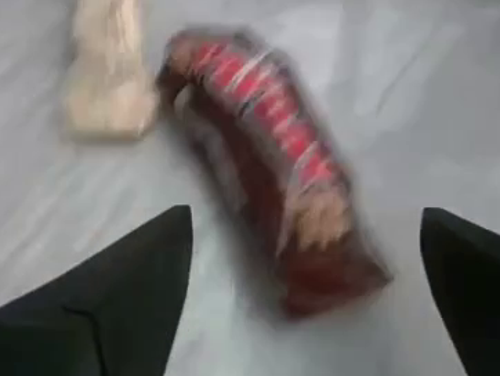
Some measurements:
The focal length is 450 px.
How far must the end effector travel sideways and vertically to aim directly at the dark red bar near column 272, row 188 (centimeters)?
0.8 cm to the left, 0.9 cm up.
